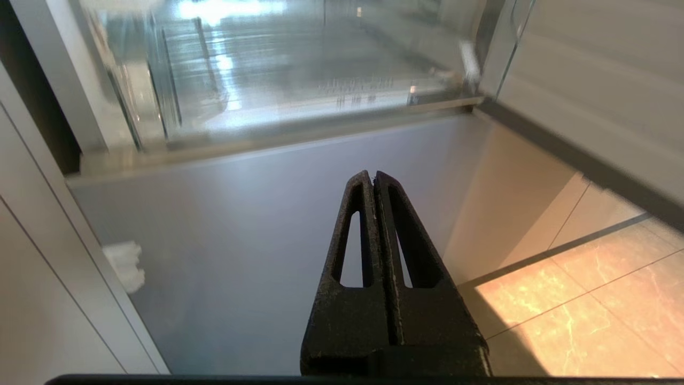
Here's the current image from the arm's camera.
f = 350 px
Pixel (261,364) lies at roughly 77.0 cm from the camera.
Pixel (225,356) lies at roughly 69.5 cm from the camera.
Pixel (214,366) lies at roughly 69.3 cm from the camera.
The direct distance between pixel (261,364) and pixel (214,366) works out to 11.5 cm.
